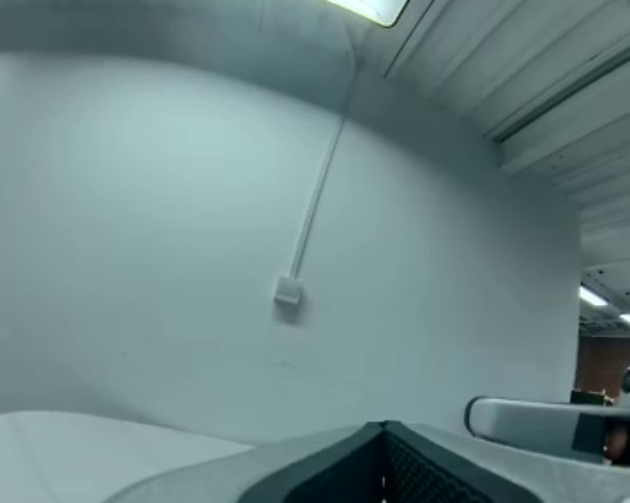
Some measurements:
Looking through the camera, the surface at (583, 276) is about 2.41 meters away.
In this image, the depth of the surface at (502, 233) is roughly 1.28 meters.
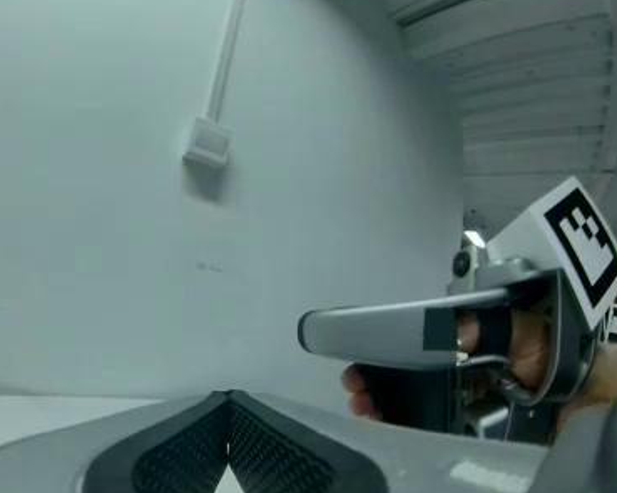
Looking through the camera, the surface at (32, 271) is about 0.27 meters away.
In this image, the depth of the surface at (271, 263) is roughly 0.65 meters.
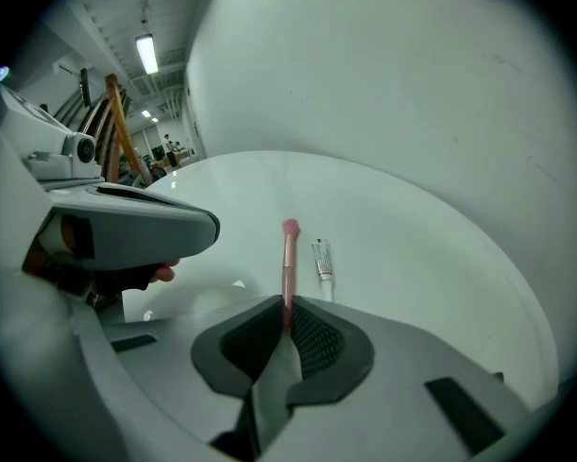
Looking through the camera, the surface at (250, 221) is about 0.22 meters away.
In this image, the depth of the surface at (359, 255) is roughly 0.16 meters.
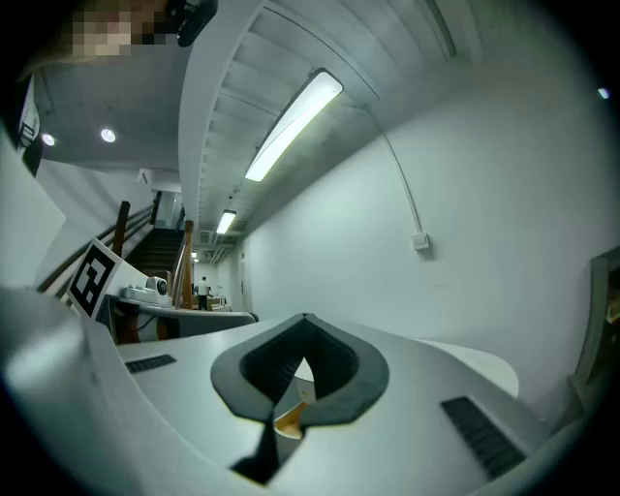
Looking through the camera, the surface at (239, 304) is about 3.85 meters away.
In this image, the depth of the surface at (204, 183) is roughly 1.79 meters.
